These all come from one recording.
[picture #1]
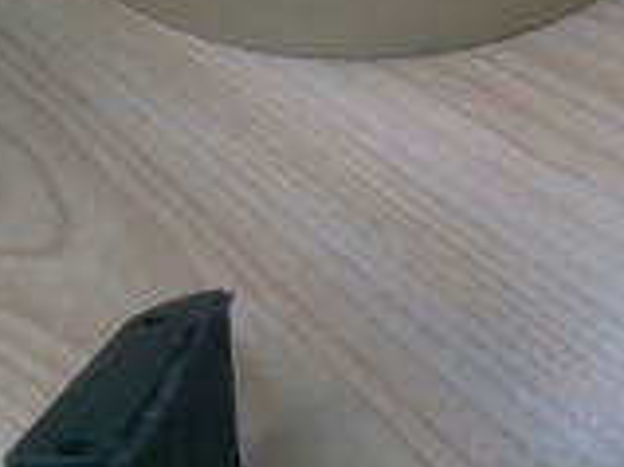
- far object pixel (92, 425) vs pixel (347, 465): pixel (347, 465)
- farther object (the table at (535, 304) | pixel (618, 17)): pixel (618, 17)
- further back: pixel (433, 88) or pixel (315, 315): pixel (433, 88)
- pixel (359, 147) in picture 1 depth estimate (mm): 132
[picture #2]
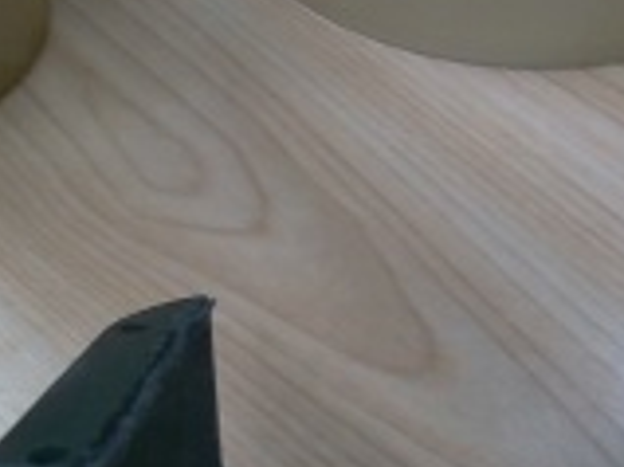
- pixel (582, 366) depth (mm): 120
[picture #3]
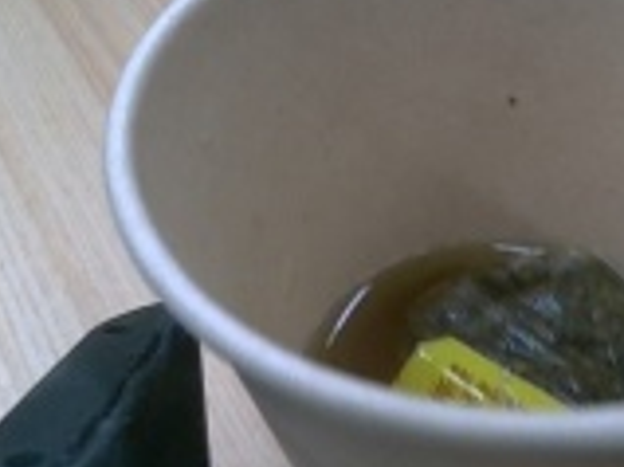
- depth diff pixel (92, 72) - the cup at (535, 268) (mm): 102
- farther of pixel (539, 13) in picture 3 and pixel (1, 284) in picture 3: pixel (1, 284) in picture 3
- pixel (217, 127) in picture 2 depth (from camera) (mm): 152
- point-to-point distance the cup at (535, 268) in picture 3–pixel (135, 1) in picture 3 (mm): 161
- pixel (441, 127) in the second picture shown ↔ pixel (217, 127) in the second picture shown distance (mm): 39
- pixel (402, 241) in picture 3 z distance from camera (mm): 127
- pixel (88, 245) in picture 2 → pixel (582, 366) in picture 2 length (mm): 80
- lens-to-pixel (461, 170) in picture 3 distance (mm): 118
